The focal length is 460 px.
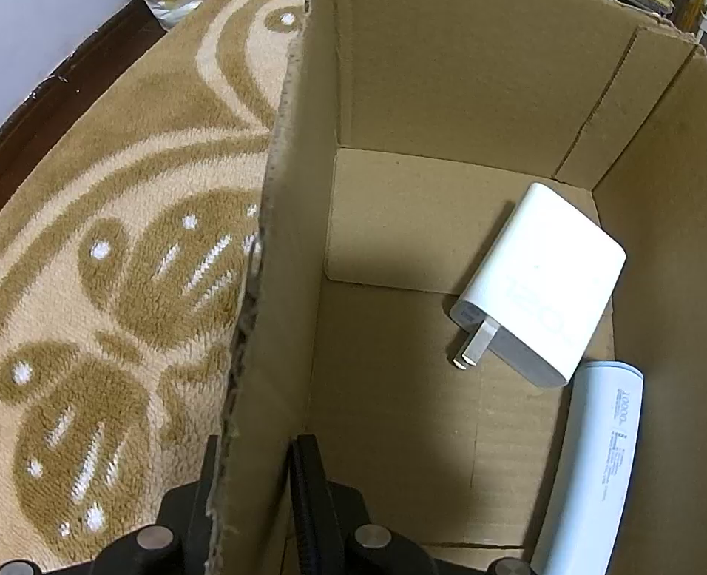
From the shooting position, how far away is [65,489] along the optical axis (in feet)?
0.518

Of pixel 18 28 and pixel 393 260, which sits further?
pixel 18 28

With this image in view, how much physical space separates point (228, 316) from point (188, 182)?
8.3 centimetres

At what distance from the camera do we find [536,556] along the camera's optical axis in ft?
0.453

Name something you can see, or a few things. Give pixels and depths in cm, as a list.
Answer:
- open cardboard box (416, 94): 17.1 cm
- white plug adapter (542, 286): 15.6 cm
- white power bank (590, 479): 13.6 cm

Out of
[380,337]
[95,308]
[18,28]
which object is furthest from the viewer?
[18,28]

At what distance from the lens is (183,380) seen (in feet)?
0.590

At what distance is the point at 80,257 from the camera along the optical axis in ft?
0.683

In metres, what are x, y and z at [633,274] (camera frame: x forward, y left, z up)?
(0.172, -0.123, 0.009)

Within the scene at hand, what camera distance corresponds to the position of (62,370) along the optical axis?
7.16 inches

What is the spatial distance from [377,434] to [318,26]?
134 mm

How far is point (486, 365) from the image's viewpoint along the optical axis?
0.170m

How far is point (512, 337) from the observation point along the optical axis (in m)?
0.153

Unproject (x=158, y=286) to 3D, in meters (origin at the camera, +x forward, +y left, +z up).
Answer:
(0.200, 0.090, 0.001)

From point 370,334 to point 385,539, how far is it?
0.104 meters

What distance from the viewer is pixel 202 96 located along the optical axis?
0.258 metres

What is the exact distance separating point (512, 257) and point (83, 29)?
1.125m

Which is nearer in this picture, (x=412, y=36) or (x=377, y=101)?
(x=412, y=36)
